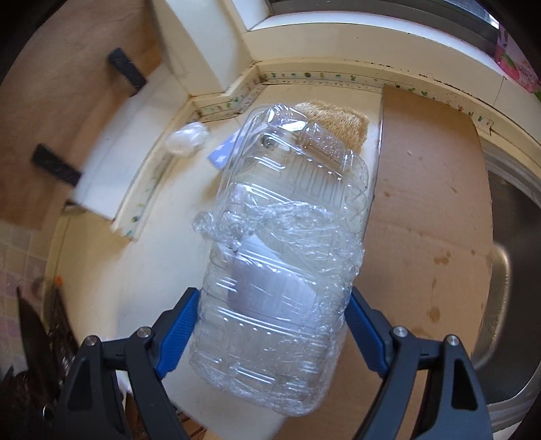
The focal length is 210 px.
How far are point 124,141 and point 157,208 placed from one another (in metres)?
0.12

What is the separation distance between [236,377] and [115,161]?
1.051ft

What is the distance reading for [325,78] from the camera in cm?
27.4

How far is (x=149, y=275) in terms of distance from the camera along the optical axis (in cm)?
25.7

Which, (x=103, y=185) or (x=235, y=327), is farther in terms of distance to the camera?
(x=103, y=185)

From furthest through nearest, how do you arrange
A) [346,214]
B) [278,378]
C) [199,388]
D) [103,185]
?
[103,185] → [199,388] → [346,214] → [278,378]

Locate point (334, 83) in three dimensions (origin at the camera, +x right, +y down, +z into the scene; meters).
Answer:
(0.106, -0.247, 0.270)

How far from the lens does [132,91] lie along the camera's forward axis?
0.19m

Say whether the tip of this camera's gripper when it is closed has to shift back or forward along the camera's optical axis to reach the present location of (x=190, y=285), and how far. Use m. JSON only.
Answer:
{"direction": "forward", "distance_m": 0.101}

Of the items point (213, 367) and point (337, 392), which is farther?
point (337, 392)

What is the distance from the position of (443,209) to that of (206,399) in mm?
341

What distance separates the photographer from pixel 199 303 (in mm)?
95

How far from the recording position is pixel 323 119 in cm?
20.1

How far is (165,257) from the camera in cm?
25.6

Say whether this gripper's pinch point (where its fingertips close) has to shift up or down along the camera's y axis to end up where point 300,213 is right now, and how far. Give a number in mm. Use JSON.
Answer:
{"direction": "up", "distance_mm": 46}

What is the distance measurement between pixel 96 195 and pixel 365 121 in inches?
14.74

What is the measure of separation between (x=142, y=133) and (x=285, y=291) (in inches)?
12.97

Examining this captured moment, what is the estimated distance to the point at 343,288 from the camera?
0.309ft

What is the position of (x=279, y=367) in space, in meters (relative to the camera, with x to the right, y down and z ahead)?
(0.004, 0.064, 0.084)

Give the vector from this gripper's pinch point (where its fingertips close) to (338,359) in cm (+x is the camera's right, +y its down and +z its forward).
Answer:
(5.9, 7.8, 2.5)

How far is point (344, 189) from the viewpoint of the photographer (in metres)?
0.12

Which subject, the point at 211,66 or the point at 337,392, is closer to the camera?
the point at 337,392

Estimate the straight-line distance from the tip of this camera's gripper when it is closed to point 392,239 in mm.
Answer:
125

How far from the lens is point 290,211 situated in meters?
0.10

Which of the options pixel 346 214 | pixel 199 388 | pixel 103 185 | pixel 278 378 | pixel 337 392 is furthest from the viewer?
pixel 103 185

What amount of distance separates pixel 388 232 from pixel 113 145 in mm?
371

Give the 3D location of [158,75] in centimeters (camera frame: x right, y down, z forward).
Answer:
(-18.5, -25.7, 22.9)
